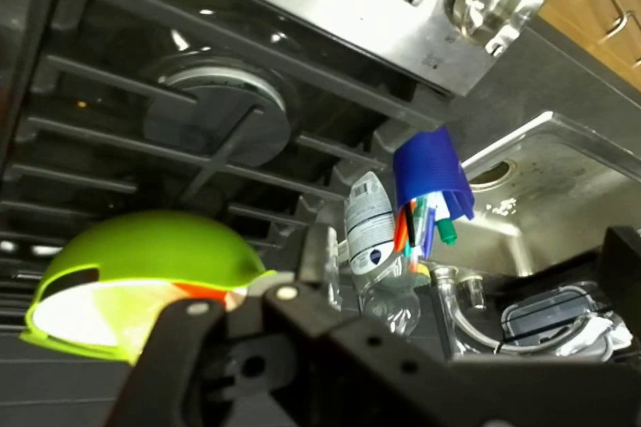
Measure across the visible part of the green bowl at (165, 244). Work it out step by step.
True size ~ 19.9 cm
Edges: (30, 342), (231, 229)
Apparent size = sqrt((231 - 30)**2 + (342 - 229)**2) = 231 px
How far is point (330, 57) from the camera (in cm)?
32.2
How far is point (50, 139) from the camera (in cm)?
34.4
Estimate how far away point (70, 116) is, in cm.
32.6
